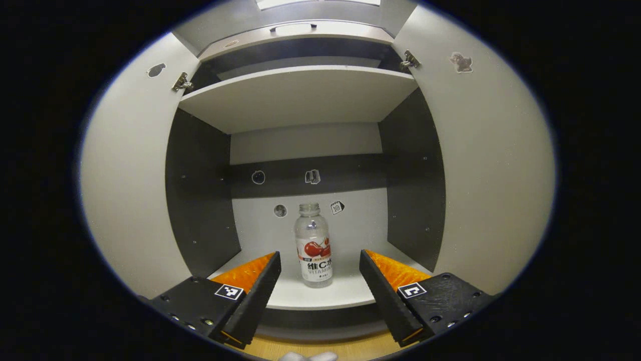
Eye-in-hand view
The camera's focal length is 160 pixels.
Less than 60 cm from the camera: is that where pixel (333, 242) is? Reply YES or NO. YES
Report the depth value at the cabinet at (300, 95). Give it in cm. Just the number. 27.4
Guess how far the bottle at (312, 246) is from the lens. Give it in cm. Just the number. 24.3
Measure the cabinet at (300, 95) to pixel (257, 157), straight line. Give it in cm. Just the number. 23.7
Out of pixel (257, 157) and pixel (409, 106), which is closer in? pixel (409, 106)
